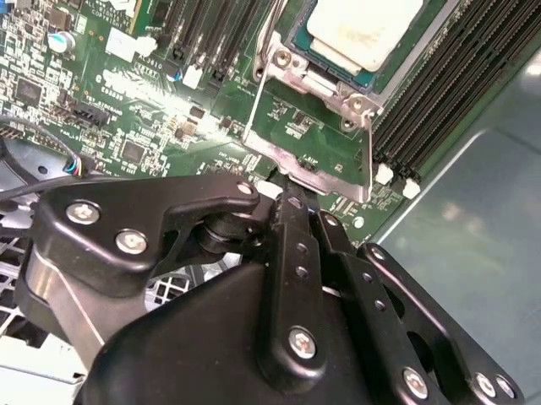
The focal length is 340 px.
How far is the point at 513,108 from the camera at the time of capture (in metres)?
0.17

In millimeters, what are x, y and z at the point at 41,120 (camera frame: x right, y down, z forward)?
(-124, -44, 181)

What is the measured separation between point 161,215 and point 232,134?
115mm

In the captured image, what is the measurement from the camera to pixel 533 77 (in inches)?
6.67

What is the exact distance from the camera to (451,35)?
0.541 ft

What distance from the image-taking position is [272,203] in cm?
12.8

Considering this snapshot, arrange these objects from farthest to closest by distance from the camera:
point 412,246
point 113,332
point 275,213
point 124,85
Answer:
point 412,246 → point 124,85 → point 275,213 → point 113,332

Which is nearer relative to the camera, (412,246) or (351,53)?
(351,53)

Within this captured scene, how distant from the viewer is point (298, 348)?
6.1cm

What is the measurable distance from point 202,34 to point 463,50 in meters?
0.13

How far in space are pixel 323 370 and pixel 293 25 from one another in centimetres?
15.1

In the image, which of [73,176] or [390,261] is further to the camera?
[73,176]

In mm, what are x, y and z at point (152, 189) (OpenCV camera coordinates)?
(-31, -3, 89)

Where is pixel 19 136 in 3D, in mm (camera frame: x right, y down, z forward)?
(-140, -36, 186)

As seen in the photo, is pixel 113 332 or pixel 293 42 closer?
pixel 113 332

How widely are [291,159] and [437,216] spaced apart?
0.303 ft

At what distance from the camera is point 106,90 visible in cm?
17.4

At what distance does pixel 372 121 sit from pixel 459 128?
52 millimetres

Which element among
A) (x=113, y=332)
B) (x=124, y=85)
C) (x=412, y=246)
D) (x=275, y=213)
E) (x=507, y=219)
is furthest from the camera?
(x=412, y=246)

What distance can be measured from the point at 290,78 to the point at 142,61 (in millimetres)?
75

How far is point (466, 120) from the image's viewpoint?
189 millimetres

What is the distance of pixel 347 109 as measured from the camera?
17.9 cm

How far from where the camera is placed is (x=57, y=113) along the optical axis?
0.586 feet
